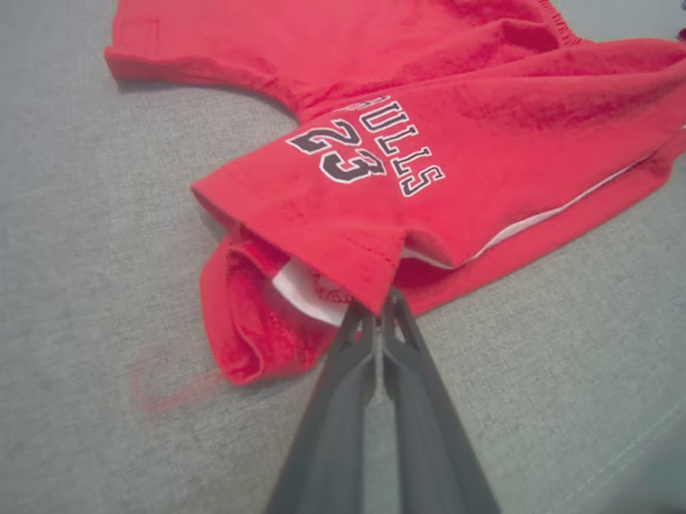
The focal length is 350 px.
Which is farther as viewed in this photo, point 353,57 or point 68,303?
point 353,57

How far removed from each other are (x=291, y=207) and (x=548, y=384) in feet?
0.409

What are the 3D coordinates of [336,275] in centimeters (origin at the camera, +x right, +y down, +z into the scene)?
(-0.2, 0.5, 9.8)

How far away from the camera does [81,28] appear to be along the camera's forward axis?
0.218 m

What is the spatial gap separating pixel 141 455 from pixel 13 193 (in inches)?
4.53

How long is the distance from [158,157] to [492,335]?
0.163 m

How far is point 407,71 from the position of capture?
0.624 feet

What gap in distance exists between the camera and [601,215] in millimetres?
173

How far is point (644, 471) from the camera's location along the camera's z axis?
125 millimetres

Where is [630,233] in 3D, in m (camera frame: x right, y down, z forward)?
(0.161, -0.014, 0.177)

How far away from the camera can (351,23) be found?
234 mm

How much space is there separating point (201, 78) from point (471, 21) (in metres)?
0.188

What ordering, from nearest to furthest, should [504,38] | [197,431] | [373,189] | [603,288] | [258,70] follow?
[197,431], [373,189], [603,288], [258,70], [504,38]

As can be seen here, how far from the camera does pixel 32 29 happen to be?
0.703 feet

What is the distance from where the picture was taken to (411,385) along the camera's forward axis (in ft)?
0.230

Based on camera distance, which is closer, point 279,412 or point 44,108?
point 279,412

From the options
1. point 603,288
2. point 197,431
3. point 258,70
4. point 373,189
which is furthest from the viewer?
point 258,70

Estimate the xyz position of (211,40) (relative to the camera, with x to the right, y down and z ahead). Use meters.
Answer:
(-0.073, -0.122, 0.207)

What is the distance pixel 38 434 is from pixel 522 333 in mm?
172

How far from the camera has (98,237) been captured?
0.140m

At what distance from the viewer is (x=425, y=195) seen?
146 millimetres

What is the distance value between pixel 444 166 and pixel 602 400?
125 millimetres

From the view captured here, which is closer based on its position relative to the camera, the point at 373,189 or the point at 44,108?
the point at 373,189
